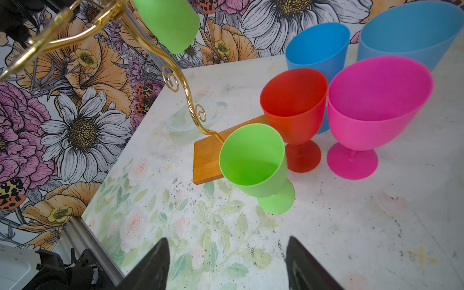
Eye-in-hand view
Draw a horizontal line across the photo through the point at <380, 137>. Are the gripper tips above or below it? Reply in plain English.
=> The gripper tips appear below the point at <380, 137> in the photo.
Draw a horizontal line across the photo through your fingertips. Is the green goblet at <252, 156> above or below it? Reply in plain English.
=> In the photo, the green goblet at <252, 156> is above the fingertips.
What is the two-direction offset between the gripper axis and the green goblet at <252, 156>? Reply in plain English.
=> To center the green goblet at <252, 156> on the tool axis, the gripper moves 4.2 cm right and 3.3 cm down.
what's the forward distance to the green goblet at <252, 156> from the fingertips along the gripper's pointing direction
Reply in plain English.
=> Moving straight along its axis, the tool tip reaches the level of the green goblet at <252, 156> after 16.7 cm.
